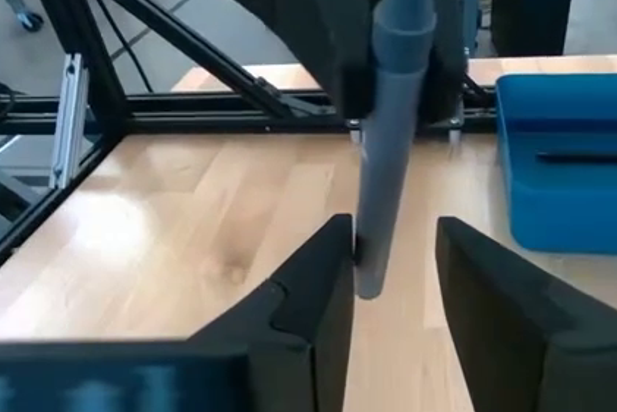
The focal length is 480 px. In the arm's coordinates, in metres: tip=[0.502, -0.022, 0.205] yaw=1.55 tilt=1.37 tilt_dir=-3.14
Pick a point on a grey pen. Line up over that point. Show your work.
Grey pen: at (389, 101)
Where the gripper would land: (405, 237)
Error right in the picture ~ -0.002 m
Error up in the picture ~ -0.017 m, after correcting for the viewing angle (in raw pixels, the point is above the landing spot)
Picture right, in the arm's axes = (cos(yaw), sin(yaw)) = (cos(1.55), sin(1.55)) = (0.021, 1.000)
Picture up, in the arm's axes = (-sin(yaw), cos(yaw)) = (-1.000, 0.021)
Move = error right * picture right + error up * picture up = -0.002 * (0.021, 1.000) + (-0.017) * (-1.000, 0.021) = (0.017, -0.002) m
Goal = tip + move = (0.502, -0.022) + (0.017, -0.002) = (0.519, -0.024) m
Distance to move = sqrt(0.017**2 + (-0.002)**2) = 0.017 m
Lined up to begin with (within 0.02 m)? 0.017 < 0.02, so yes
